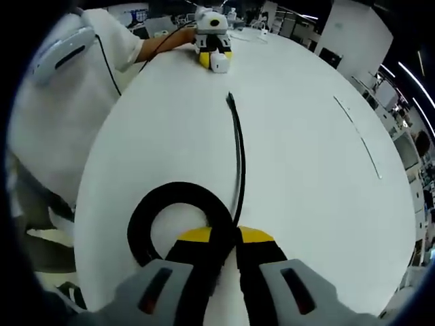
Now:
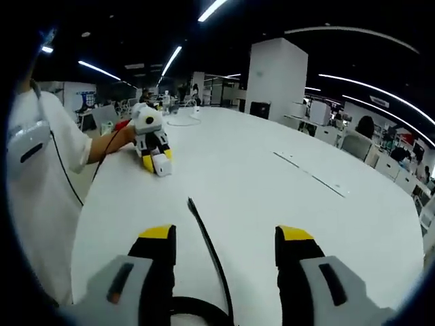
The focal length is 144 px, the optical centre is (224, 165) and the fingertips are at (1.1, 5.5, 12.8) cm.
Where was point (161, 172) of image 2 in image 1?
[217, 69]
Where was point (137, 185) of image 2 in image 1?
[188, 77]
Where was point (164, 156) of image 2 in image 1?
[223, 55]
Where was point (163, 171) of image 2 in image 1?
[219, 68]
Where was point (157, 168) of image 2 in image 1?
[213, 64]
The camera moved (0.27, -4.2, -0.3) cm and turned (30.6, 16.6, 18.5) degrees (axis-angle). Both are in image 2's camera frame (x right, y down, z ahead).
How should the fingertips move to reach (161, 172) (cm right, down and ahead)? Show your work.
In image 1: (217, 69)
Lens distortion: too large to triangulate
Depth: about 30.3 cm
Right of the camera: about -14.3 cm
Down from the camera: about 1.7 cm
Offset = (right, down, depth) - fingertips = (-14.3, 1.7, 30.3) - (1.1, 5.5, 12.8) = (-15.4, -3.8, 17.5) cm
Would closing now pinch that exact spot? no
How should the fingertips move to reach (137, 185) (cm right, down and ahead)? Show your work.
In image 1: (188, 77)
Lens distortion: too large to triangulate
Depth: about 26.7 cm
Right of the camera: about -18.8 cm
Down from the camera: about 4.4 cm
Offset = (right, down, depth) - fingertips = (-18.8, 4.4, 26.7) - (1.1, 5.5, 12.8) = (-19.9, -1.1, 13.9) cm
Would closing now pinch that exact spot? no
